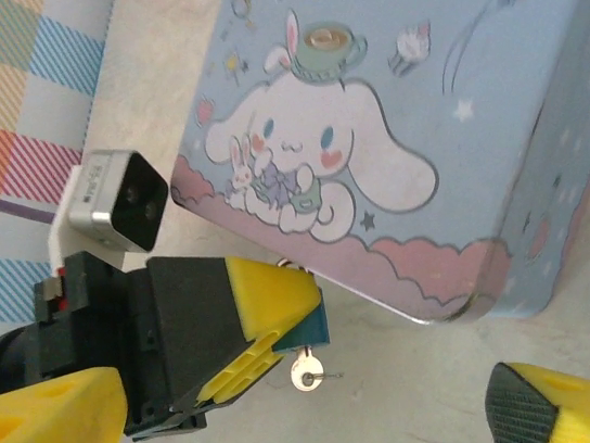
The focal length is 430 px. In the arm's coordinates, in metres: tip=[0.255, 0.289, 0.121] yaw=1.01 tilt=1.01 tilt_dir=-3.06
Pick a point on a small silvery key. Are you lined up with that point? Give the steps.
Small silvery key: pixel (306, 376)
Going straight down, the gripper lands at: (396, 379)
Offset right in the image ≈ -0.058 m
Offset up in the image ≈ -0.002 m
Image right, in the arm's axes = (cos(yaw), sin(yaw)) = (cos(1.01), sin(1.01)) = (0.532, 0.847)
Image up, in the arm's axes = (-sin(yaw), cos(yaw)) = (-0.847, 0.532)
Move = offset right · image right + offset up · image up = -0.058 · (0.532, 0.847) + (-0.002) · (-0.847, 0.532) = (-0.029, -0.050) m
Goal = tip + move = (0.255, 0.289) + (-0.029, -0.050) = (0.226, 0.239) m
Distance to move = √((-0.029)² + (-0.050)²) = 0.058 m
Lined up (within 0.02 m)? 0.058 ≥ 0.02, so no
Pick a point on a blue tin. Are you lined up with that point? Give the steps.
Blue tin: pixel (390, 128)
Going straight down, the gripper lands at: (396, 379)
Offset right in the image ≈ 0.007 m
Offset up in the image ≈ 0.073 m
Image right, in the arm's axes = (cos(yaw), sin(yaw)) = (cos(1.01), sin(1.01)) = (0.532, 0.847)
Image up, in the arm's axes = (-sin(yaw), cos(yaw)) = (-0.847, 0.532)
Move = offset right · image right + offset up · image up = 0.007 · (0.532, 0.847) + 0.073 · (-0.847, 0.532) = (-0.058, 0.045) m
Goal = tip + move = (0.255, 0.289) + (-0.058, 0.045) = (0.197, 0.334) m
Distance to move = √((-0.058)² + 0.045²) = 0.073 m
Lined up (within 0.02 m)? 0.073 ≥ 0.02, so no
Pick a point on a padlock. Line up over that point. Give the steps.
Padlock: pixel (315, 315)
Going straight down, the gripper lands at: (396, 379)
Offset right in the image ≈ -0.053 m
Offset up in the image ≈ 0.022 m
Image right, in the arm's axes = (cos(yaw), sin(yaw)) = (cos(1.01), sin(1.01)) = (0.532, 0.847)
Image up, in the arm's axes = (-sin(yaw), cos(yaw)) = (-0.847, 0.532)
Move = offset right · image right + offset up · image up = -0.053 · (0.532, 0.847) + 0.022 · (-0.847, 0.532) = (-0.047, -0.033) m
Goal = tip + move = (0.255, 0.289) + (-0.047, -0.033) = (0.208, 0.256) m
Distance to move = √((-0.047)² + (-0.033)²) = 0.057 m
Lined up already (within 0.02 m)? 0.057 ≥ 0.02, so no
